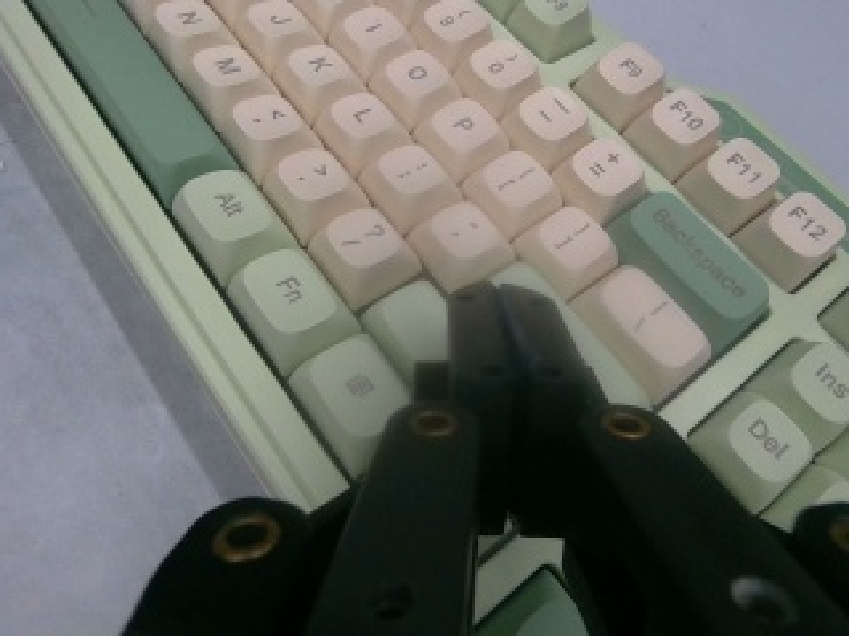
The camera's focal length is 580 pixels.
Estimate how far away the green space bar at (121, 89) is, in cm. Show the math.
True size ≈ 1.7 cm
Endpoints: (96, 106), (160, 64)
Apparent size = √((160 - 96)² + (106 - 64)²) = 77 px
Distance = focal length · true size / apparent size = 580 · 1.7 / 77 = 12.8 cm
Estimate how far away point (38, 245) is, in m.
0.135
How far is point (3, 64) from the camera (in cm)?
14.6
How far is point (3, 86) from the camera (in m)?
0.155
